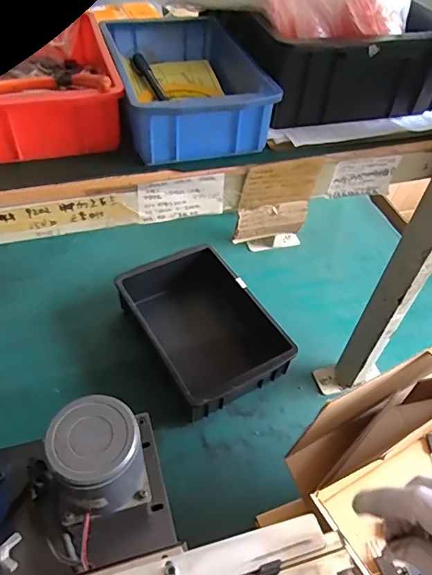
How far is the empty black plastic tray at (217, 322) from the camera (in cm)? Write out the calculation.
Edge pixels: (165, 256), (249, 391)
Physical size ≈ 28.0 cm
Size in pixels = √((249 - 165)² + (391 - 256)²) = 159 px
Focal length ≈ 450 px
Distance = focal length · physical size / size in pixels = 450 · 28.0 / 159 = 79.2 cm
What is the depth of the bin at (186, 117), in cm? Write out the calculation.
Edge pixels: (124, 91), (282, 91)
Physical size ≈ 15.6 cm
Size in pixels = 282 - 124 = 158 px
Distance = focal length · physical size / size in pixels = 450 · 15.6 / 158 = 44.4 cm
